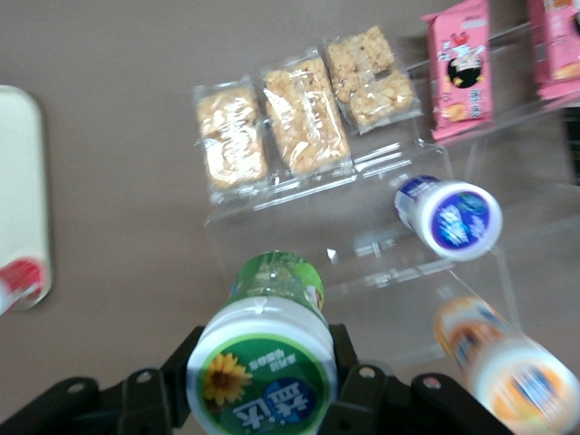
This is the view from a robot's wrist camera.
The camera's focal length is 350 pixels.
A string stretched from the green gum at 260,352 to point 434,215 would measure 7.0 in.
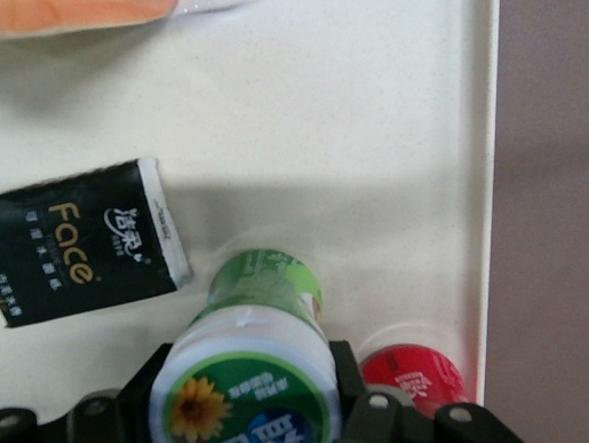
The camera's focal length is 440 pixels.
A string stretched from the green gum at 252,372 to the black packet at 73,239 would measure 3.6 in.
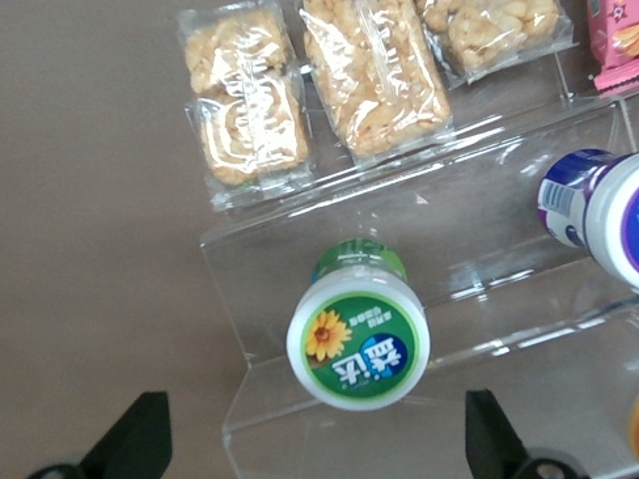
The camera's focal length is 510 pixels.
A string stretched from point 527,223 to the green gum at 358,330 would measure 8.1 in.
